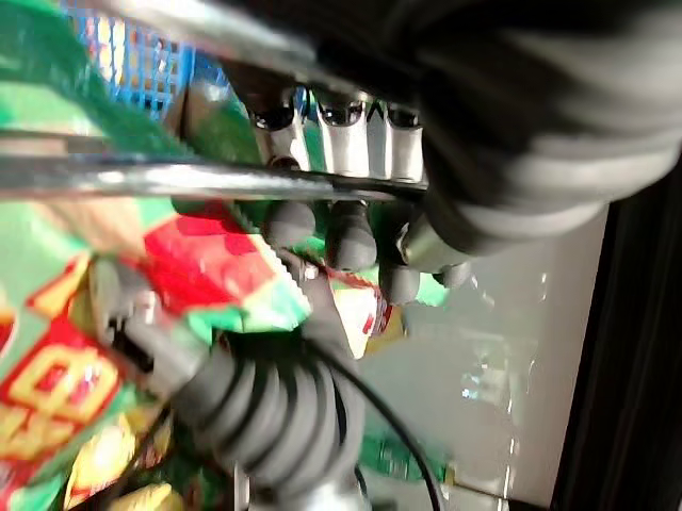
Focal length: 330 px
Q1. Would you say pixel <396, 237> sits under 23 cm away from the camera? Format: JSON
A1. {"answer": true}

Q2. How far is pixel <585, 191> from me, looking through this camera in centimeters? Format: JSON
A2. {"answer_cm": 5}

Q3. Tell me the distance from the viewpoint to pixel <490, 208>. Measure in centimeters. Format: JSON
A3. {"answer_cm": 6}

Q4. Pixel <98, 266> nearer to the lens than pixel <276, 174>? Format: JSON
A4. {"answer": false}

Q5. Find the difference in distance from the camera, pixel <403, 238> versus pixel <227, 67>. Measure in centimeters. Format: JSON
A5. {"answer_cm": 3}

